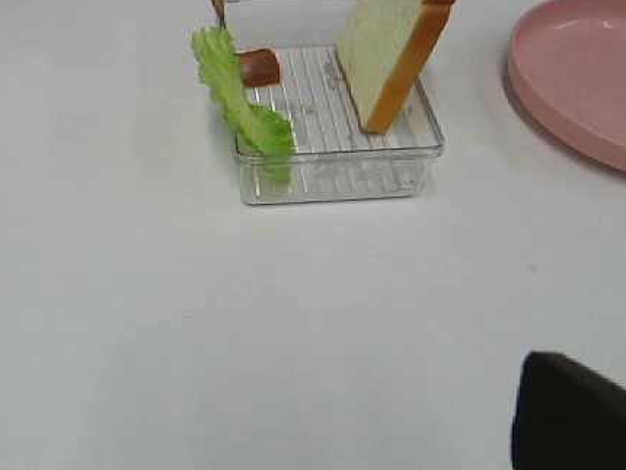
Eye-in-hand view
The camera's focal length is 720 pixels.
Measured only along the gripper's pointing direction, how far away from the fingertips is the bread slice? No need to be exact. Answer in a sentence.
The gripper's remaining advance to be level with the bread slice is 40 cm.
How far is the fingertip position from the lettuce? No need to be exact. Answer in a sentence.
The distance separating the lettuce from the fingertips is 36 cm.
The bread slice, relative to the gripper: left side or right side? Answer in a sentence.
With the gripper as reference, the bread slice sits to the right.
